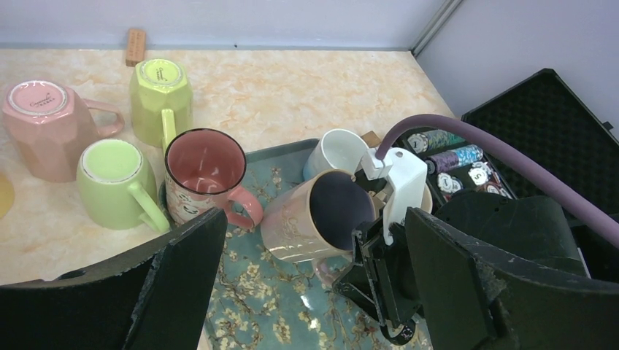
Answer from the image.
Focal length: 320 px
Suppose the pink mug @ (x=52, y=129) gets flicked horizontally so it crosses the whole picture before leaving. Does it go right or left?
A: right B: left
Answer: A
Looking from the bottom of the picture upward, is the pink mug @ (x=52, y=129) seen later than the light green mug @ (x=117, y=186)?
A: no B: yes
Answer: B
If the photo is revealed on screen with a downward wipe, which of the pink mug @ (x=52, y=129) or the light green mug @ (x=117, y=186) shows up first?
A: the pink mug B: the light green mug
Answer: A
